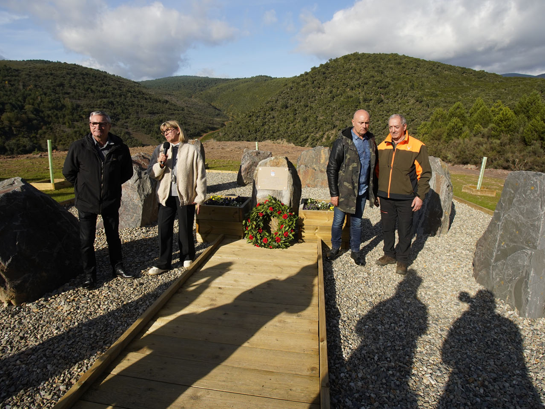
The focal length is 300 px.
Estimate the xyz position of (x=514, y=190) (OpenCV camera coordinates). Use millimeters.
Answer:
(3217, -185, 3984)

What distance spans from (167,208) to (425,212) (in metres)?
5.22

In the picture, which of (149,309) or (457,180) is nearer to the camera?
(149,309)

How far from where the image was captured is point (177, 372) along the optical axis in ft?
8.09

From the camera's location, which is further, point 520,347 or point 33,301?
point 33,301

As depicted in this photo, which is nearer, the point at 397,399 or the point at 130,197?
the point at 397,399

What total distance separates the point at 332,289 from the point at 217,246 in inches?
82.1

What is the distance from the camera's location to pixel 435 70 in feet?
161

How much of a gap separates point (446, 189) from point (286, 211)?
12.1ft

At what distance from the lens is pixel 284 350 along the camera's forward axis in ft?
9.00

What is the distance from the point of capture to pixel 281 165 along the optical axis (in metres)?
5.72

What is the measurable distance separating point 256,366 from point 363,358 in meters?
1.03

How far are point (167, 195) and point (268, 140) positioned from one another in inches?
1588

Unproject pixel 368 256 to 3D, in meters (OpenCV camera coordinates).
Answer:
(1.66, 0.90, 5.24)

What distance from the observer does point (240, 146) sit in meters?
27.9

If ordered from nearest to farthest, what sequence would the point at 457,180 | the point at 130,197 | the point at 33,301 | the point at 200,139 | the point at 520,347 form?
the point at 520,347 < the point at 33,301 < the point at 130,197 < the point at 457,180 < the point at 200,139

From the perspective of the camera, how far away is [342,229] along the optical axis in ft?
16.3

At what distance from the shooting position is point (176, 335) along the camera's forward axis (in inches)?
115

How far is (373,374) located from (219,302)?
177 centimetres

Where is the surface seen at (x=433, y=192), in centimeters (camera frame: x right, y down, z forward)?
(348, -26, 651)

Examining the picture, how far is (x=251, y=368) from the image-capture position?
99.4 inches

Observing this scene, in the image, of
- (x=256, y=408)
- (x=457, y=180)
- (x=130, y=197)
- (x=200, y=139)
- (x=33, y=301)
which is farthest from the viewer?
(x=200, y=139)

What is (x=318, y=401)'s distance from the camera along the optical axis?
2.21m
